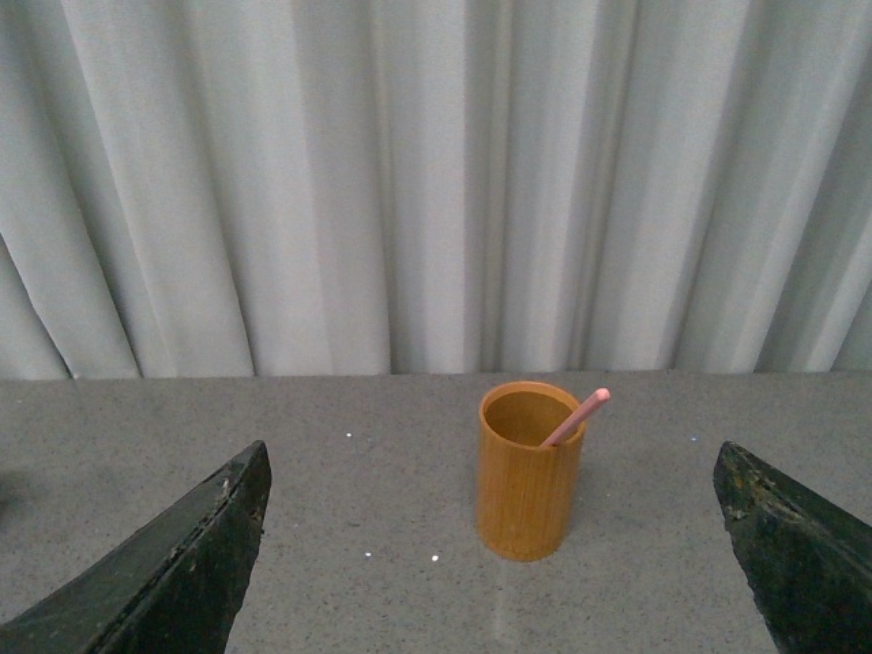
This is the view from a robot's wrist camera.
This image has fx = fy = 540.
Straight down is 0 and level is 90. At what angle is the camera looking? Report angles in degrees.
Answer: 59°
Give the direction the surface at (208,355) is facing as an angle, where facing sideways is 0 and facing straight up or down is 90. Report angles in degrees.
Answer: 5°
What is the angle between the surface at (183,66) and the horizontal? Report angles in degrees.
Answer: 89°
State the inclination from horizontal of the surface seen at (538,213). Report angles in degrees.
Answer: 89°
